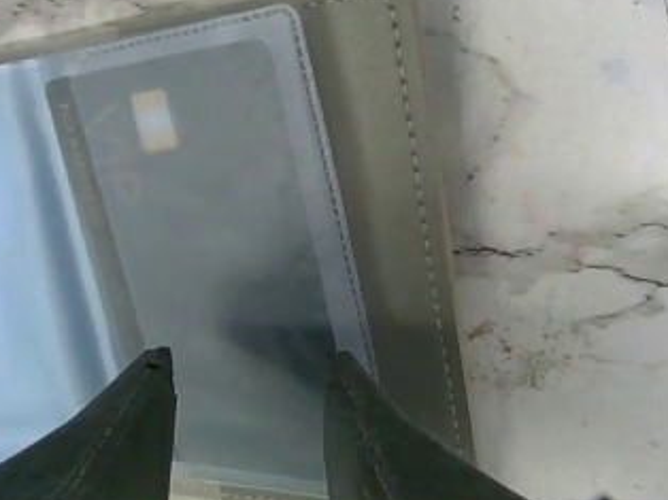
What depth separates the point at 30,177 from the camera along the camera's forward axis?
17.2 centimetres

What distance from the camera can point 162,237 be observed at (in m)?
0.168

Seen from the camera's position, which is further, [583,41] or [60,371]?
[60,371]

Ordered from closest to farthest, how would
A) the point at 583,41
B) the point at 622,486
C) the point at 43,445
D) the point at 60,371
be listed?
the point at 43,445 < the point at 583,41 < the point at 622,486 < the point at 60,371

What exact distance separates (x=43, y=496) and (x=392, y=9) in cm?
9.7

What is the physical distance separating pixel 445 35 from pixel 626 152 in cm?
3.6

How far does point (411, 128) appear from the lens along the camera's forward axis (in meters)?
0.147

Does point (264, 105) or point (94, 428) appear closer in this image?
point (94, 428)

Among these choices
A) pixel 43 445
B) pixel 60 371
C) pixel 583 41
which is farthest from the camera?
pixel 60 371

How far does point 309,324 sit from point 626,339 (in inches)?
2.29

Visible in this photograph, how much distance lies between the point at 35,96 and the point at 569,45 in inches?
4.06

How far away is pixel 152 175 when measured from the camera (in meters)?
0.165

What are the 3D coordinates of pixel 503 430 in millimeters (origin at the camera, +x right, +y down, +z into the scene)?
(33, 35, 163)

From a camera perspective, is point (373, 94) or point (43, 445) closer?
point (43, 445)

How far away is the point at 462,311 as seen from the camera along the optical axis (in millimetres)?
159

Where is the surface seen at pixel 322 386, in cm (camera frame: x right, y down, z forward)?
(-0.3, 2.7, 16.7)

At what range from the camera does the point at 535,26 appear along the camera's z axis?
5.51 inches

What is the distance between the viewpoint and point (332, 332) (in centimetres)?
16.3

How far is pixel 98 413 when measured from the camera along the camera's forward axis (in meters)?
0.110

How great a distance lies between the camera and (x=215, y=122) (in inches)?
6.19

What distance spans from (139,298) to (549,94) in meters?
0.091

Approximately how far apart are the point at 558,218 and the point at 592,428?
0.134 ft

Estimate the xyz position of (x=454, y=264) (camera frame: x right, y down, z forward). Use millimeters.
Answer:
(22, 3, 157)
